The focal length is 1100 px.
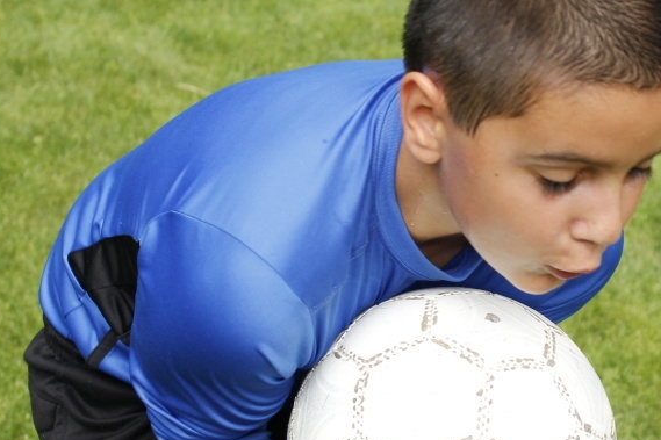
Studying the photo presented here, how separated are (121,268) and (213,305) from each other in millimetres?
430

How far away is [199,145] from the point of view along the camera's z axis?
2103 millimetres

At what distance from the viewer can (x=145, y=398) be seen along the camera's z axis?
2095mm

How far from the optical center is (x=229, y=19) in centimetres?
618

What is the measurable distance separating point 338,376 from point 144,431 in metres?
0.56

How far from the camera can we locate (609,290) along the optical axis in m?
4.16

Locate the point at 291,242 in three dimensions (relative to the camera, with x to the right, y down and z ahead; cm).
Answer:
(-6, 4, 184)

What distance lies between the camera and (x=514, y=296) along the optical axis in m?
2.27

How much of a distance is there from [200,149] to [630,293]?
8.29 ft

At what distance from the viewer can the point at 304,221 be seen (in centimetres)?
187

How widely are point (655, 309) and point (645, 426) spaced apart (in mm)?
667

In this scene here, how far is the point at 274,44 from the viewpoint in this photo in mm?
5902

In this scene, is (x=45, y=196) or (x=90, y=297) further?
(x=45, y=196)

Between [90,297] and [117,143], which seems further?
[117,143]

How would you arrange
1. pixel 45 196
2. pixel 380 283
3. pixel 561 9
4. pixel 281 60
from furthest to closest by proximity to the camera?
pixel 281 60, pixel 45 196, pixel 380 283, pixel 561 9

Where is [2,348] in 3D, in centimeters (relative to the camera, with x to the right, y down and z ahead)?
(-107, 43, 376)

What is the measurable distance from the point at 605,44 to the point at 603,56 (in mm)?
20

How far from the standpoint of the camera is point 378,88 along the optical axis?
2146mm

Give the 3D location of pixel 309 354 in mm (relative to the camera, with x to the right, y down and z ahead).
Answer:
(-37, 245, 2004)

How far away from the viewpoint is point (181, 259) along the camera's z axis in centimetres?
188

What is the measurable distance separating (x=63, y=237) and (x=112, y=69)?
3315mm

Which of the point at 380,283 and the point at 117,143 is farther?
the point at 117,143

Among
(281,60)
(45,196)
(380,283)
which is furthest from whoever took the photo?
(281,60)
